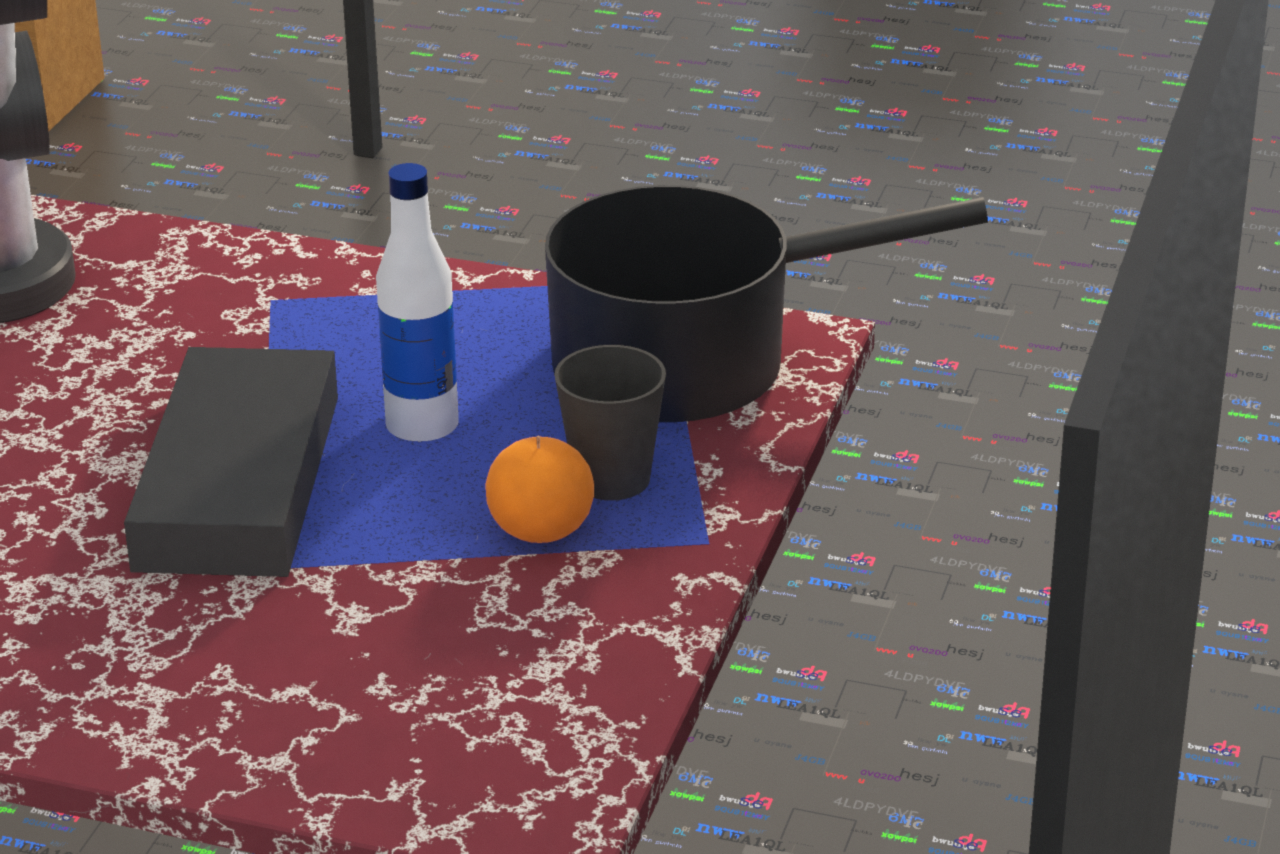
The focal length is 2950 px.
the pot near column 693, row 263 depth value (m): 2.56
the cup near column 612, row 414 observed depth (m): 2.27
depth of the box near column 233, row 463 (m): 2.29
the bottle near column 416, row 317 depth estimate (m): 2.34
